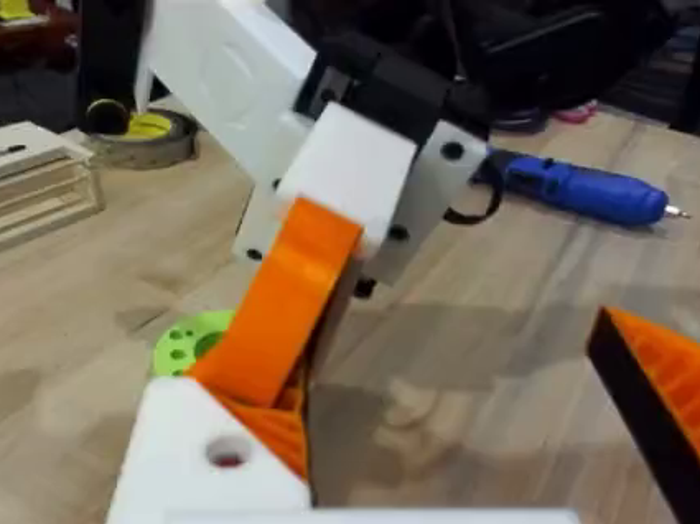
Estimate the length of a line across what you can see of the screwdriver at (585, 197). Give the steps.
Actual size ≈ 4.3 cm
Edges: (582, 213), (593, 170)
Size in pixels = sqrt((593 - 582)^2 + (213 - 170)^2) = 44 px
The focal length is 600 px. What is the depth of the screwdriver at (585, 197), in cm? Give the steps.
Depth = focal length * actual size / size in pixels = 600 * 4.3 / 44 = 58.6 cm
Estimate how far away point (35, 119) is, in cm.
282.9
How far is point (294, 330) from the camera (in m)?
0.14
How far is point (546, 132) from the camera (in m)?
0.79
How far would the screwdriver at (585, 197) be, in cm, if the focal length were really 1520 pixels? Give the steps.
Depth = focal length * actual size / size in pixels = 1520 * 4.3 / 44 = 148.5 cm
